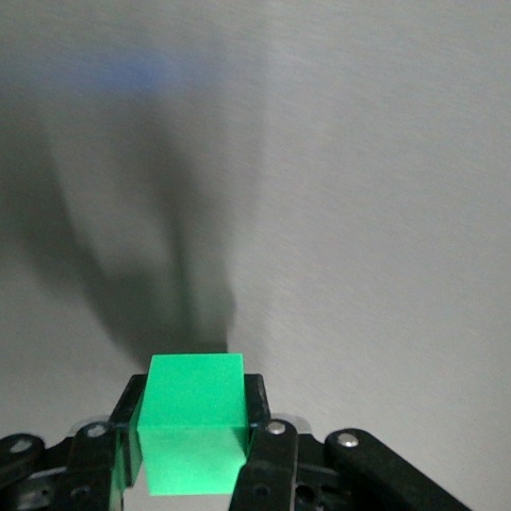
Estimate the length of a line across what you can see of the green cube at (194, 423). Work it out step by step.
True size ≈ 3.3 cm
Opposite edges: (137, 425), (247, 423)
Apparent size = √((247 - 137)² + (425 - 423)²) = 110 px
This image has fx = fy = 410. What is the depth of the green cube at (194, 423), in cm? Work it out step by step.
Distance from the camera = focal length × true size / apparent size = 410 × 3.3 / 110 = 12.3 cm
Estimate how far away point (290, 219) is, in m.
0.149
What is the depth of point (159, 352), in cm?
17.0
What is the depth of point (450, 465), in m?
0.235
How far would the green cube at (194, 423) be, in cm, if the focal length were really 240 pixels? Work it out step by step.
Distance from the camera = focal length × true size / apparent size = 240 × 3.3 / 110 = 7.2 cm
